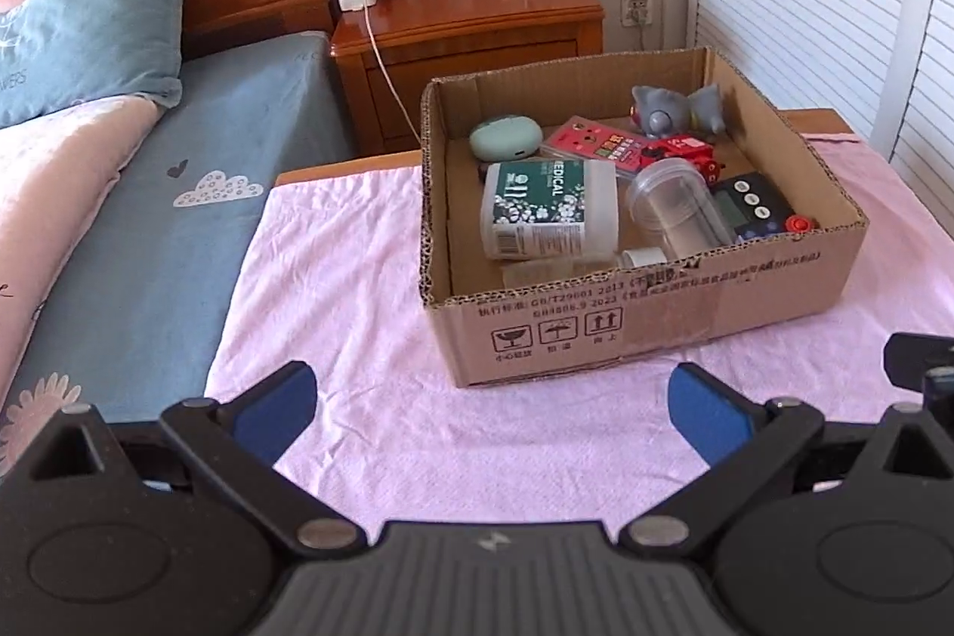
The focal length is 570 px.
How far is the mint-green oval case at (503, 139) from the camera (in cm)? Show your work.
Real span ≈ 5.9 cm
Edge pixels: (470, 147), (541, 131)
Span in pixels = √((541 - 470)² + (147 - 131)²) = 73 px
Depth = focal length × real span / span in pixels = 570 × 5.9 / 73 = 46.1 cm
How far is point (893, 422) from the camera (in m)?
0.075
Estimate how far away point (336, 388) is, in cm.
32.7
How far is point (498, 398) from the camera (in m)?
0.314
